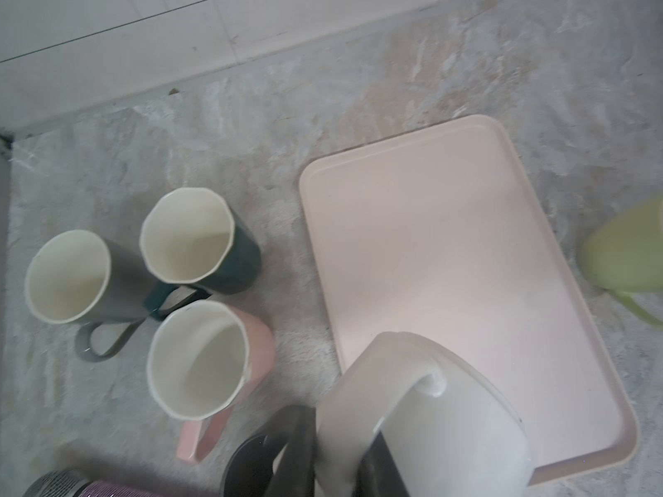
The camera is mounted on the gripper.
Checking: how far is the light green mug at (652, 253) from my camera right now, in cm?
The depth is 23.3 centimetres.
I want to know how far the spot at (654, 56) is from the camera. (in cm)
Estimated at 38.8 centimetres.
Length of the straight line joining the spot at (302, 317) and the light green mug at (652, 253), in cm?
I'd say 32.7 centimetres.
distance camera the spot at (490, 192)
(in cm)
Roughly 34.8 centimetres from the viewpoint.
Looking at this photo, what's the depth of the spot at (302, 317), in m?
Estimated at 0.325 metres.
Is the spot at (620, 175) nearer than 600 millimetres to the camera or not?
Yes.
